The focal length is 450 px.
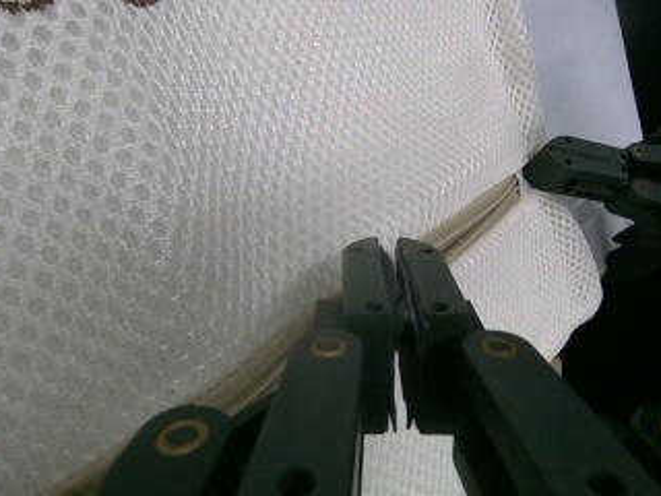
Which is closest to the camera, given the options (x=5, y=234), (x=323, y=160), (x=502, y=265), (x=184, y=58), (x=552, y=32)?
(x=5, y=234)

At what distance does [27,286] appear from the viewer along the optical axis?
77mm

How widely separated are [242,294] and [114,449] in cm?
4.0

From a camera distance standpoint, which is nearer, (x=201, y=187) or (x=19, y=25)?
(x=19, y=25)

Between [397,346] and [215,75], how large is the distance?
7.3cm

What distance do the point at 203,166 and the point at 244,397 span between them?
5.0 centimetres

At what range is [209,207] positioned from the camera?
0.100 meters

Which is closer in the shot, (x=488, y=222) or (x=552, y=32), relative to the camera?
(x=488, y=222)

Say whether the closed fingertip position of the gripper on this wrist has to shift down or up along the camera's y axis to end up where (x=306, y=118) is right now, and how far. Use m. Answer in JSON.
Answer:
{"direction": "up", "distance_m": 0.043}

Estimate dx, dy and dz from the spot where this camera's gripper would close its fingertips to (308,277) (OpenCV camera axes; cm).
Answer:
(-1.9, 0.0, 0.5)

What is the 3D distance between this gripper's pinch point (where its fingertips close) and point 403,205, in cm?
4.1

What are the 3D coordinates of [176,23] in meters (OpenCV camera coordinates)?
(-0.033, -0.049, 0.098)

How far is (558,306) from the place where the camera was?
20.0cm

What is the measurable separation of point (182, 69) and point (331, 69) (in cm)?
4.7

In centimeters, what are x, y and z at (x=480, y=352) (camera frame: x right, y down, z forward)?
(2.3, 1.6, 6.8)

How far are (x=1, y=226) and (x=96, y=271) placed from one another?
16mm

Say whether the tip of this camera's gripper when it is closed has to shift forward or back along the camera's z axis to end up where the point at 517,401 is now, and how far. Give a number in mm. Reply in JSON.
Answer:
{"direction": "back", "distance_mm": 56}

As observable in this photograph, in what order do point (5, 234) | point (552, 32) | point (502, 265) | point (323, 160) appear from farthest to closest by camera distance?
1. point (552, 32)
2. point (502, 265)
3. point (323, 160)
4. point (5, 234)

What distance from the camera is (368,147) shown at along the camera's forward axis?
0.450ft

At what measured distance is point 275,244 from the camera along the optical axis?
0.112 m

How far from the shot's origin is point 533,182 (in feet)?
0.689

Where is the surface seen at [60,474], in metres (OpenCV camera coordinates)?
(-0.046, 0.039, 0.078)

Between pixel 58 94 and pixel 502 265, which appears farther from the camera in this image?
pixel 502 265

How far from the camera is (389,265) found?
104 mm

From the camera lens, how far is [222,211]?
0.336 ft

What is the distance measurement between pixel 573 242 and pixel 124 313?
201 millimetres

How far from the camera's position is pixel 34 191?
0.257 ft
